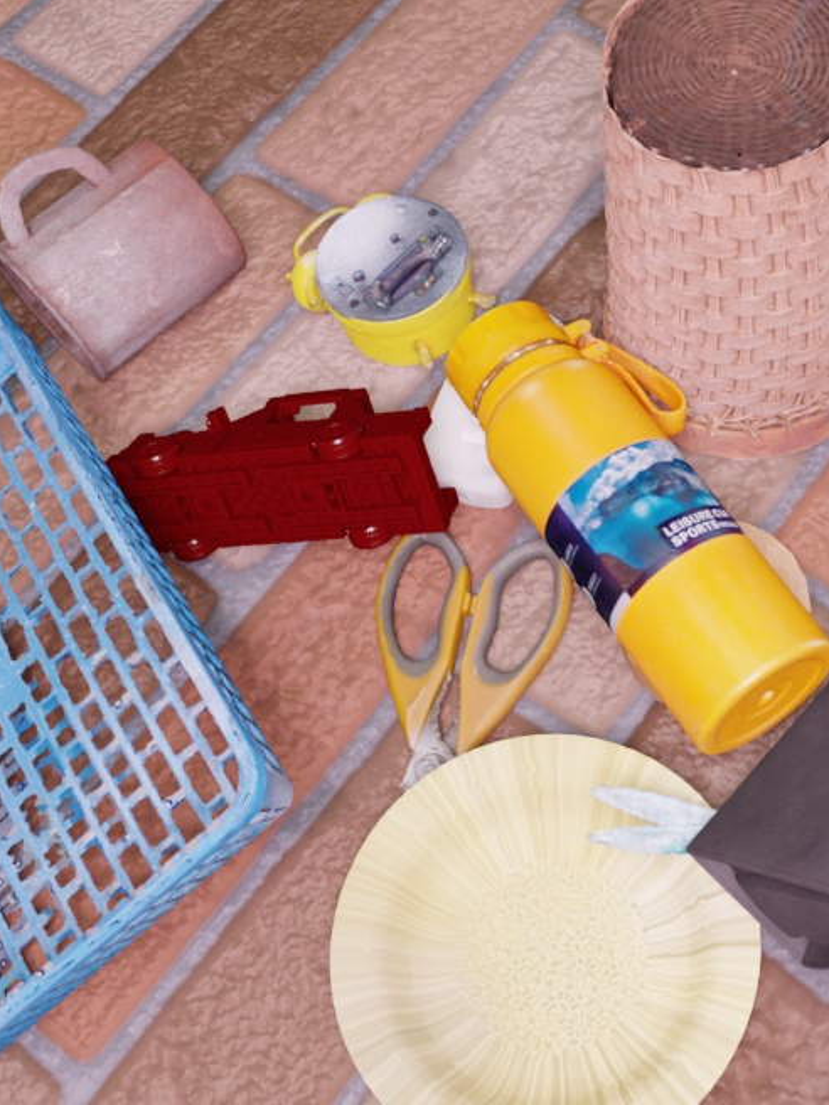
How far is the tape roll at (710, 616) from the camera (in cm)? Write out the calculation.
Opposite edges: (671, 554), (793, 714)
Physical size ≈ 9.7 cm
Size in the image = √((793 - 671)² + (714 - 554)²) = 201 px
Focal length ≈ 1550 px
Distance = focal length × physical size / size in the image = 1550 × 9.7 / 201 = 74.8 cm
